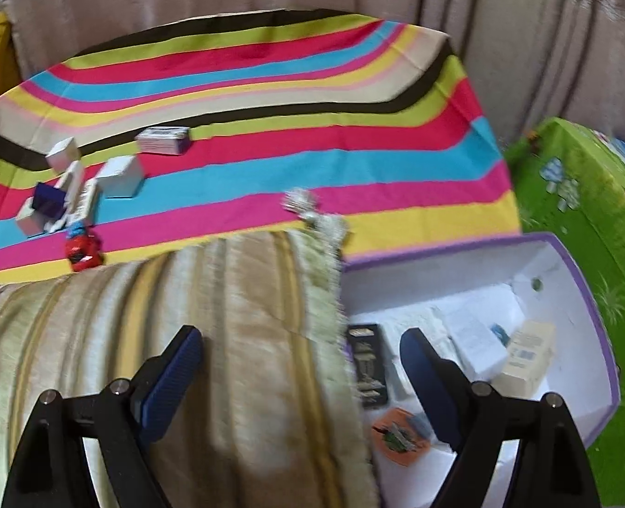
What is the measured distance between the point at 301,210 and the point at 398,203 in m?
0.104

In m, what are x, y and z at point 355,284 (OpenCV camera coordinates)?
(0.038, 0.027, 0.248)

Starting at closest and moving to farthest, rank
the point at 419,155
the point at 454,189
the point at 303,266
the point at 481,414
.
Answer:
1. the point at 481,414
2. the point at 303,266
3. the point at 454,189
4. the point at 419,155

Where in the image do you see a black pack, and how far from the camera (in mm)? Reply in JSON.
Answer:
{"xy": [367, 363], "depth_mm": 244}

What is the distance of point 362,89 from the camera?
1.489ft

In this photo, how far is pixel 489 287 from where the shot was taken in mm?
342

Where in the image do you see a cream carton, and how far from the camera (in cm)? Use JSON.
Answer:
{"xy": [527, 356], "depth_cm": 23.0}

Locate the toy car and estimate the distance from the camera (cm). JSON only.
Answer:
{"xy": [83, 250], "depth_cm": 19.1}

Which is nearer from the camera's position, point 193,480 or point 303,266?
point 193,480

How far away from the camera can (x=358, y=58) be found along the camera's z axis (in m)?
0.499

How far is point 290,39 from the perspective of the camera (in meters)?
0.525

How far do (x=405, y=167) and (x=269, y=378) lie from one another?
11.39 inches

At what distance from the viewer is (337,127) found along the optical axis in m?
0.365

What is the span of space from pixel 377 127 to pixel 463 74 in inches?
6.51

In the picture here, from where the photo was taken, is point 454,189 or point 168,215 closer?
point 168,215

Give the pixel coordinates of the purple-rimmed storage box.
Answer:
[572,325]

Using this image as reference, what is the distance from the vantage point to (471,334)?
0.252 meters

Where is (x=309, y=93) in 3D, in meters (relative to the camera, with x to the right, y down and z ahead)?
(-0.003, -0.278, 0.439)

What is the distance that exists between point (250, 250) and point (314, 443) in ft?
0.357

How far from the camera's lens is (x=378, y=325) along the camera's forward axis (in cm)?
26.6

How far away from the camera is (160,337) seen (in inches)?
4.49
